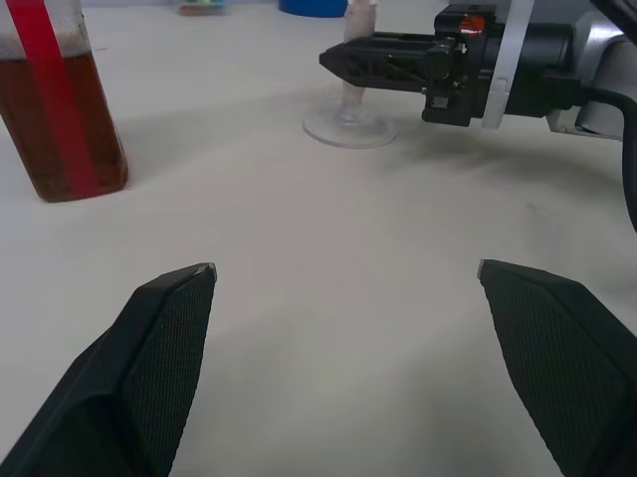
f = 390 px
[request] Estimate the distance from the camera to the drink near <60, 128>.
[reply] 17.2 centimetres or so.
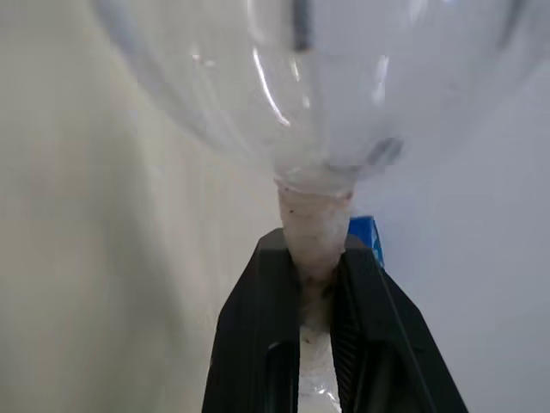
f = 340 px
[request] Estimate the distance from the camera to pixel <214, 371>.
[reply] 5.7 centimetres or so.
